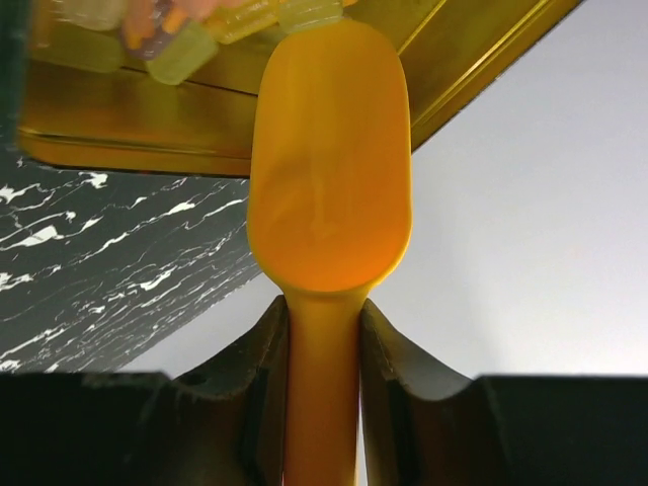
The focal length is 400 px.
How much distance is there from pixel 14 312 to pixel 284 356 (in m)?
0.264

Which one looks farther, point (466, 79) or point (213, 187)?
point (213, 187)

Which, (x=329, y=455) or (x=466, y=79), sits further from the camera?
(x=466, y=79)

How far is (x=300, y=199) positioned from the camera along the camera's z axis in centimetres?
11.1

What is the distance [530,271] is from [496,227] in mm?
75

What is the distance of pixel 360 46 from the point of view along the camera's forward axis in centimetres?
11.5

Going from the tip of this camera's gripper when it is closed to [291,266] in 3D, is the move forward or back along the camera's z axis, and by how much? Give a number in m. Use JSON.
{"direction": "back", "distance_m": 0.040}

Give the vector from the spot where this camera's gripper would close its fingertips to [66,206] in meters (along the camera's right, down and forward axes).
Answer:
(-0.147, -0.043, 0.074)

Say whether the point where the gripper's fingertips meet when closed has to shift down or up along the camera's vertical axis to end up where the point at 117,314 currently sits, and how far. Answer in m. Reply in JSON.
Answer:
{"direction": "down", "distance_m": 0.050}

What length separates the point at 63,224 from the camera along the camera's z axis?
234mm

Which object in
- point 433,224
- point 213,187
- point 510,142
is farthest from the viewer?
point 433,224

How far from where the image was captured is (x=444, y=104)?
0.642ft

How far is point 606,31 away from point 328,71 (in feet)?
1.324

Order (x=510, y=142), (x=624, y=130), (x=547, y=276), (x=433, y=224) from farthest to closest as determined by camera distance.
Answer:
(x=433, y=224) → (x=547, y=276) → (x=510, y=142) → (x=624, y=130)

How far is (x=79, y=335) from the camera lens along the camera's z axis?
1.251ft

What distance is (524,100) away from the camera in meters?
0.444

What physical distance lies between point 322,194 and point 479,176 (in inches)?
18.10

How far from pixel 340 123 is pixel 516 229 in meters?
0.472

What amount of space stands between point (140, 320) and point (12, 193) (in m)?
0.320

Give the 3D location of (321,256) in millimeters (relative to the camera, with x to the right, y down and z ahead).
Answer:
(-2, 3, 109)

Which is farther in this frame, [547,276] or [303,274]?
[547,276]

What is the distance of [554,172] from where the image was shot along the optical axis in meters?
0.458

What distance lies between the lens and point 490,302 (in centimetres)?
59.3

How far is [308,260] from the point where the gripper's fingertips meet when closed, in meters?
0.043

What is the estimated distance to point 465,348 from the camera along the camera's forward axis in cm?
66.4

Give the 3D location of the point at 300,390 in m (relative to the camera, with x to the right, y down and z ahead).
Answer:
(-0.008, 0.039, 0.109)

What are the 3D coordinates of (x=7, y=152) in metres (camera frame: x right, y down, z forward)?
(-0.139, -0.041, 0.170)
